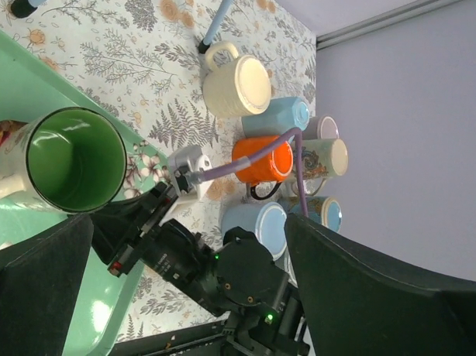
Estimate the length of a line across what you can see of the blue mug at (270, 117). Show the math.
Actual size: about 12.7 cm
Endpoints: (242, 123), (308, 110)
Apparent size = sqrt((308 - 242)^2 + (123 - 110)^2) = 67 px
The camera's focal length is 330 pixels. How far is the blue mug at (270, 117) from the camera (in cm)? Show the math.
Distance = focal length * actual size / apparent size = 330 * 12.7 / 67 = 62.6 cm
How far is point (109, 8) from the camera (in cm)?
47.7
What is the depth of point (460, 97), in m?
0.711
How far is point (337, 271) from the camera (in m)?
0.096
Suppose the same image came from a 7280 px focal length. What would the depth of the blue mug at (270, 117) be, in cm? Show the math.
Distance = focal length * actual size / apparent size = 7280 * 12.7 / 67 = 1379.9 cm
